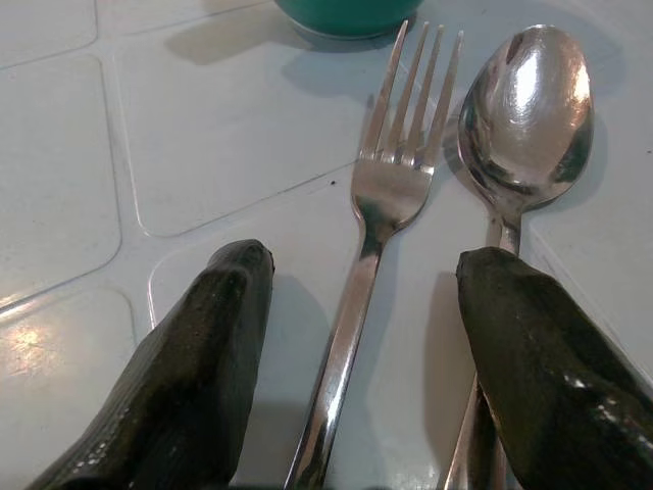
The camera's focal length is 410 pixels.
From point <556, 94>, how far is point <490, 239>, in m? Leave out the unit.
0.046
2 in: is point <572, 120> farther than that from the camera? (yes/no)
Yes.
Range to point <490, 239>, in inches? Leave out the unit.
4.6
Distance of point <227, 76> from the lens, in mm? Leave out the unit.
156
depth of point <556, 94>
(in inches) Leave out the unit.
4.6
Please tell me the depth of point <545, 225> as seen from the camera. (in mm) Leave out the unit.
120
